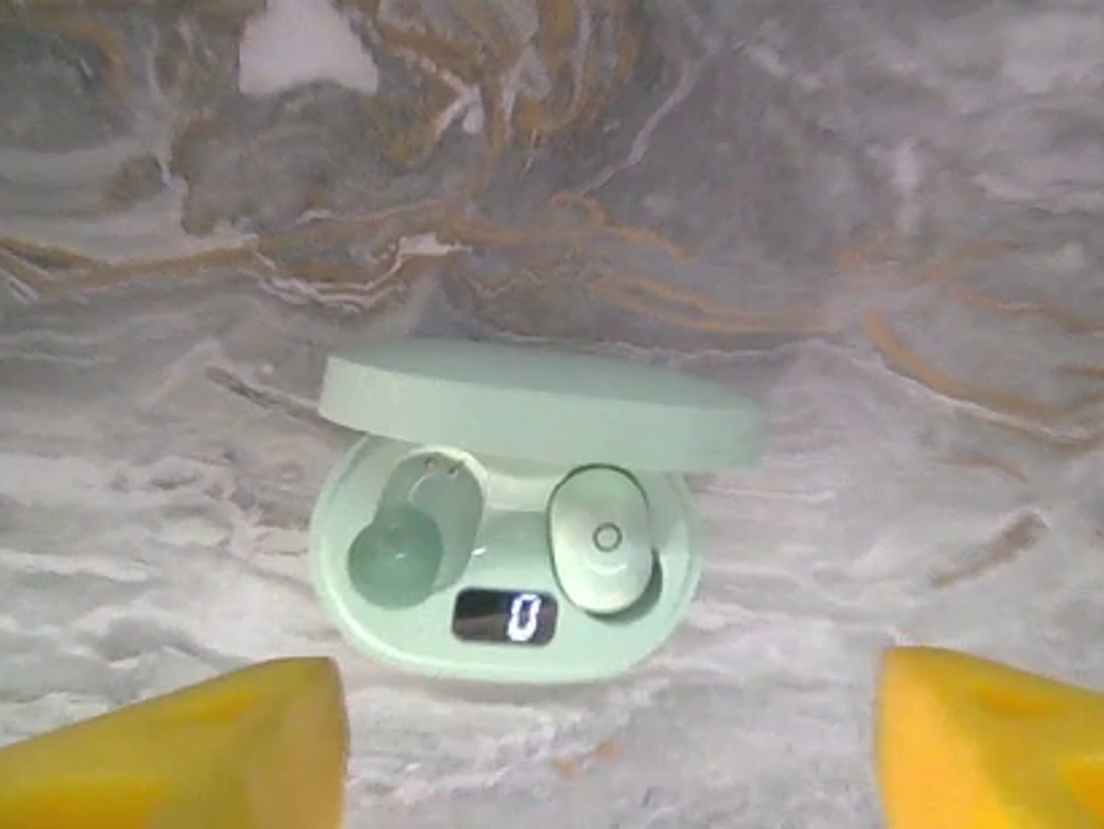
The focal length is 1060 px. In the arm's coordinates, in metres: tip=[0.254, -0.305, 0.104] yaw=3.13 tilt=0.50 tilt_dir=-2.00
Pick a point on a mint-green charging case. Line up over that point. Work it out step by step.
Mint-green charging case: at (510, 582)
Spot straight below the gripper: (507, 552)
Gap right in the picture ≈ 0.000 m
Gap up in the picture ≈ -0.005 m
Picture right, in the arm's axes = (cos(yaw), sin(yaw)) = (cos(3.13), sin(3.13)) = (-1.000, 0.012)
Picture up, in the arm's axes = (-sin(yaw), cos(yaw)) = (-0.012, -1.000)
Move = gap right · picture right + gap up · picture up = 0.000 · (-1.000, 0.012) + (-0.005) · (-0.012, -1.000) = (0.000, 0.005) m
New position = tip + move = (0.254, -0.305) + (0.000, 0.005) = (0.254, -0.300) m
Distance to move = √(0.000² + 0.005²) = 0.005 m
Lined up to begin with (within 0.02 m)? 0.005 < 0.02, so yes
